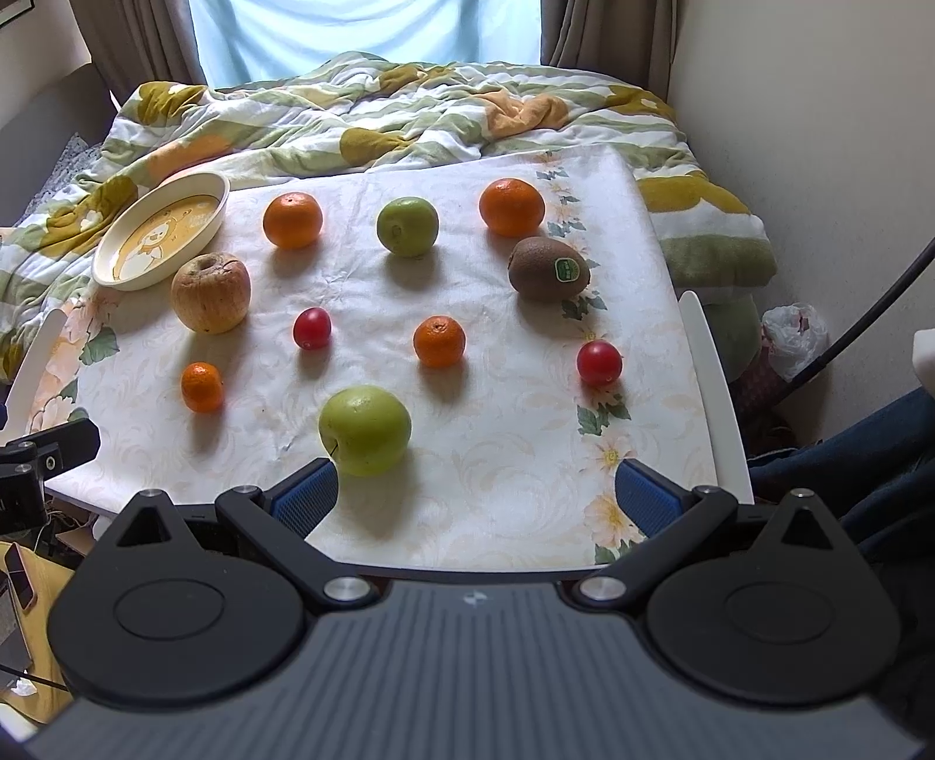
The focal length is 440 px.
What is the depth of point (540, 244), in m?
0.314
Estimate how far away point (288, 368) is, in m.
0.304
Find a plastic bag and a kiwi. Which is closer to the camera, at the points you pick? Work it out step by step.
Plastic bag: at (795, 331), depth ≈ 62.9 cm
Kiwi: at (548, 269), depth ≈ 30.7 cm
Depths: 30.7 < 62.9
Answer: kiwi
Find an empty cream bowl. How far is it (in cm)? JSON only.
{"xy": [162, 238], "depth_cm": 40.1}
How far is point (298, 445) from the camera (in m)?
0.268
